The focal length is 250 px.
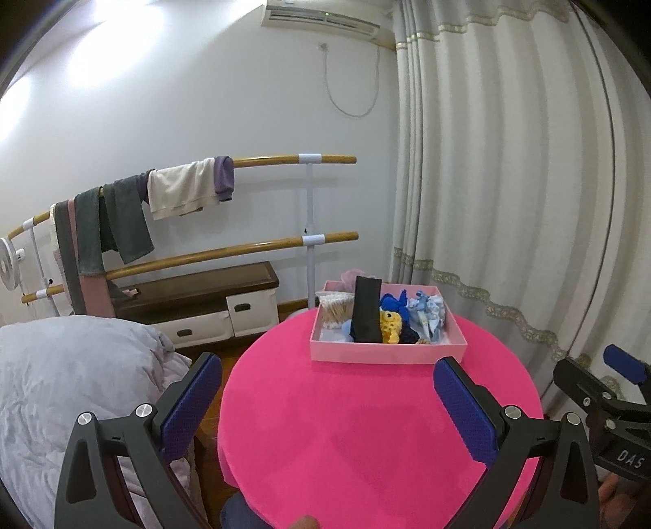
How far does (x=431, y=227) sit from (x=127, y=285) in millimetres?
2100

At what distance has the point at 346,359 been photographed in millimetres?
435

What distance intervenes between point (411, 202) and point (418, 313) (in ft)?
4.086

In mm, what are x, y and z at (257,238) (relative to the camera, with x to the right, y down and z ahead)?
(-456, -306, 1661)

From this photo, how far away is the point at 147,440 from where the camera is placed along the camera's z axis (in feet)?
0.156

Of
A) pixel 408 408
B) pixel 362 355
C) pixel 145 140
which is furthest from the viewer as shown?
pixel 145 140

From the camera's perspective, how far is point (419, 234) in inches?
61.34

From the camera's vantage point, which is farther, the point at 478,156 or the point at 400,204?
the point at 400,204

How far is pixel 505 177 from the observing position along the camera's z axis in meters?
0.913

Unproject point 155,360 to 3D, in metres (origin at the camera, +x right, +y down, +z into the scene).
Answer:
(-0.440, 0.199, 0.530)

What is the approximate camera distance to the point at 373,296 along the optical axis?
1.601ft

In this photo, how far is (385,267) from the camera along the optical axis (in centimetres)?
219.5

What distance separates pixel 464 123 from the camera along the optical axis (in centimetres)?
103.1

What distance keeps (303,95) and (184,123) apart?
775mm

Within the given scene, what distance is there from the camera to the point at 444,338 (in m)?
0.479

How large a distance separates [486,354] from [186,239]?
1.668 meters

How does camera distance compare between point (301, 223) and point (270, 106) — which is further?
point (301, 223)

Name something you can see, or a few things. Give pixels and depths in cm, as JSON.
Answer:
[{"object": "round pink table", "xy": [366, 427], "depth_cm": 31.0}, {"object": "cotton swabs", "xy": [335, 311], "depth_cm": 52.9}, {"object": "black pouch", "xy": [368, 311], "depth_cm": 46.8}, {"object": "pink box", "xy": [386, 352], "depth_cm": 42.4}]
